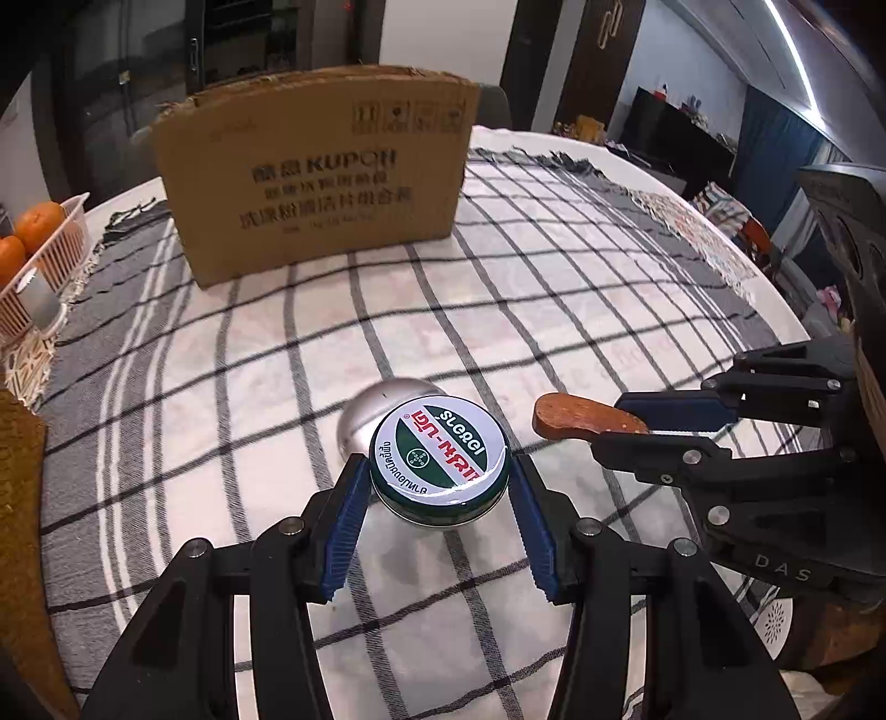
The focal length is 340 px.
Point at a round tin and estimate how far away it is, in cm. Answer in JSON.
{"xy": [438, 453], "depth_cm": 10.9}
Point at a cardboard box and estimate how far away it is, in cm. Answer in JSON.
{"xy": [287, 168], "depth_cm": 18.1}
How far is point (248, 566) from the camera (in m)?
0.06
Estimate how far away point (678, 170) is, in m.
2.56
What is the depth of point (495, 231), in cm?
31.8
